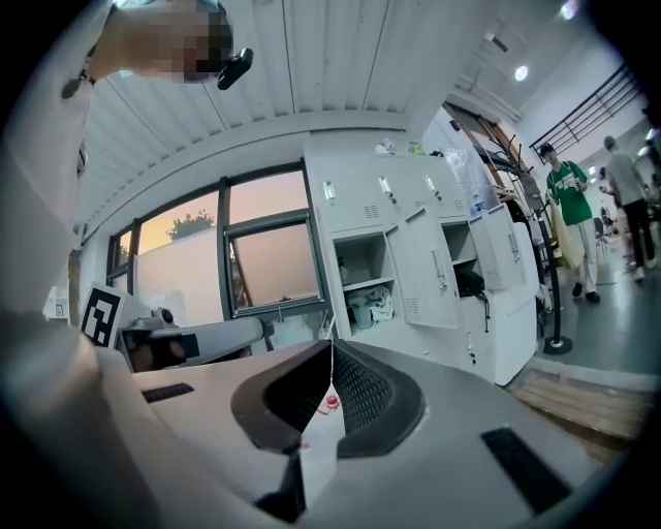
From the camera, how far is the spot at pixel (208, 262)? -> 1.32 metres.
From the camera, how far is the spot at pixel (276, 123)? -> 1.20 metres.
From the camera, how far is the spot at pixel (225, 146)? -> 1.16 metres.
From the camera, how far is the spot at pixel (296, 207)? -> 1.52 metres.
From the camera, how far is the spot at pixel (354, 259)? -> 1.07 metres.
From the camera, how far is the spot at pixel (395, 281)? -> 0.70 metres.
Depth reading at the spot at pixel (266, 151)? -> 1.34 metres.
